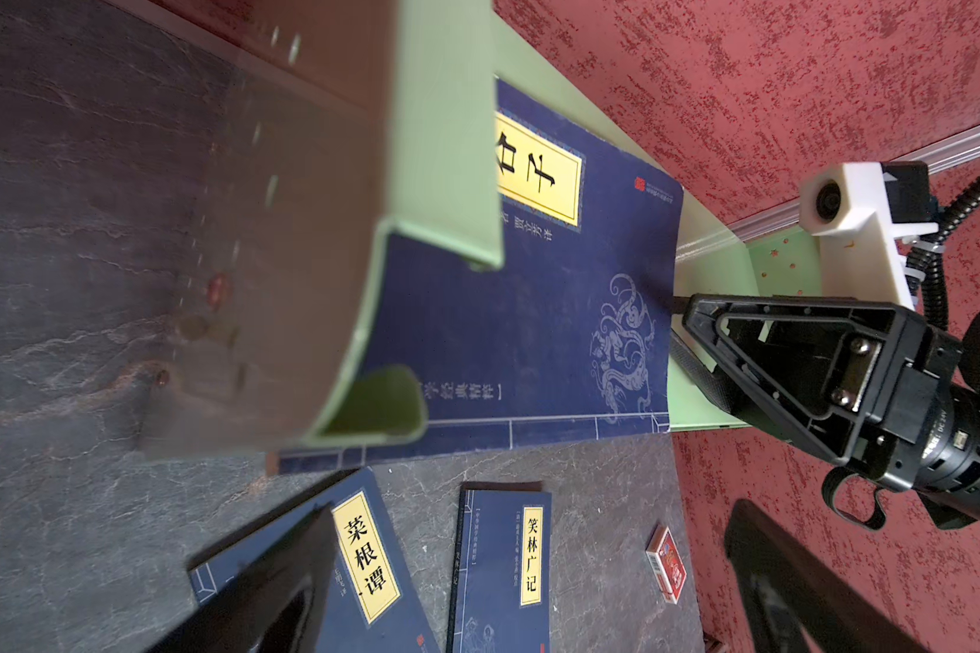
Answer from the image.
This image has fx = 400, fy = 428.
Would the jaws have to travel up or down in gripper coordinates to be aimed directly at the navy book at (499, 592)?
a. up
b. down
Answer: b
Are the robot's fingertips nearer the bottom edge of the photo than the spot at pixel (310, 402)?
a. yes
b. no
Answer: a
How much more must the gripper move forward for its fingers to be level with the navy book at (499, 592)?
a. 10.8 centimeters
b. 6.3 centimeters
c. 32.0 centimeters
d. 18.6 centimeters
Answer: d
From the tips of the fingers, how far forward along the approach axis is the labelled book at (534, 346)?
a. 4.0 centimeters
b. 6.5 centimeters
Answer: b
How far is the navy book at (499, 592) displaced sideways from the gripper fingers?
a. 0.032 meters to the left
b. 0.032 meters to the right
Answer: a
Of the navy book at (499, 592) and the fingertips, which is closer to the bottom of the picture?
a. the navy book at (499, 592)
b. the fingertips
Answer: a
